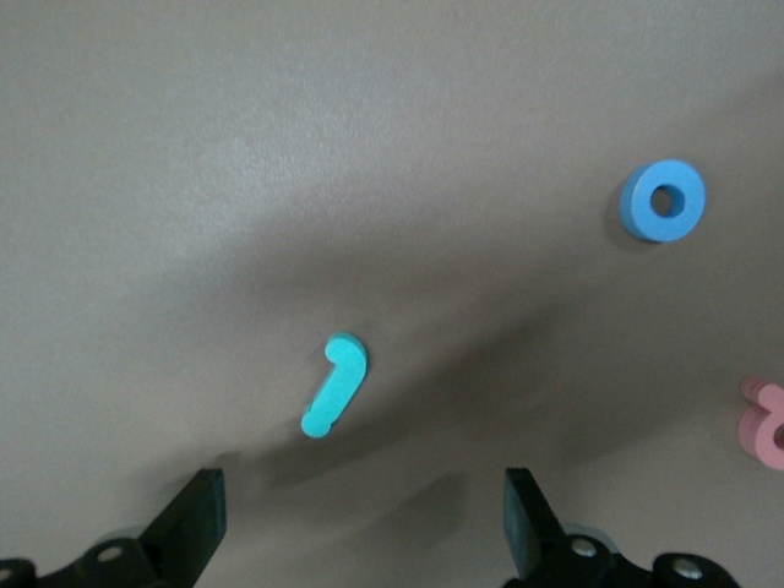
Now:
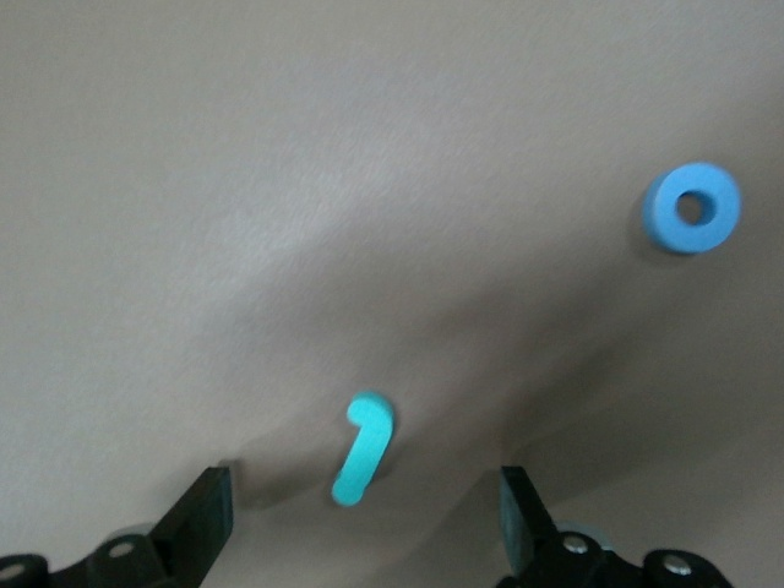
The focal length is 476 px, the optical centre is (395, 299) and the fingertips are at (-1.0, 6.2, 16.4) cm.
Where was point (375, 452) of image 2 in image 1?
[348, 388]
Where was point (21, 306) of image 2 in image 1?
out of view
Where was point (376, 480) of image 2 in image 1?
[348, 416]
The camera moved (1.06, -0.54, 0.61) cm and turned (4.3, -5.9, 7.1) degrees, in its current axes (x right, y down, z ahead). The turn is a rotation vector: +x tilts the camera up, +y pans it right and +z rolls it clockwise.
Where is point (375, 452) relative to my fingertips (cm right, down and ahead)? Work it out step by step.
In image 1: (348, 388)
Lens distortion: small
Corrected for the turn = (348, 388) rotated by (-4.3, 5.9, -7.1) degrees = (410, 427)
Disparity in x = 410 - 375 = 35 px
Pixels from centre = 410 - 395 = 15 px
Depth = (focal length * move right - pixels from centre * move ahead) / disparity = (476 * 1.06 - 15 * 0.61) / 35 = (504.56 - 9.15) / 35 = 495.41 / 35 = 14.2 cm
Right of the camera = (x - centre x) * depth / focal length = (375 - 395) * 14.2 / 476 = -0.6 cm
Down from the camera = (y - centre y) * depth / focal length = (452 - 299) * 14.2 / 476 = 4.6 cm
From the fingertips = (right, down, depth) - fingertips = (-0.6, 4.6, 14.2) - (-1.0, 6.2, 16.4) = (0.4, -1.6, -2.2) cm
Between the fingers? no
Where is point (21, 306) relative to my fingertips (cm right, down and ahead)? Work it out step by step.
In image 1: out of view, so can't triangulate
Depth by eye ≈ 14.7 cm
Right of the camera ≈ -11.7 cm
Down from the camera ≈ 0.2 cm
From the fingertips = (right, down, depth) - fingertips = (-11.7, 0.2, 14.7) - (-1.0, 6.2, 16.4) = (-10.7, -6.0, -1.7) cm
Between the fingers? no
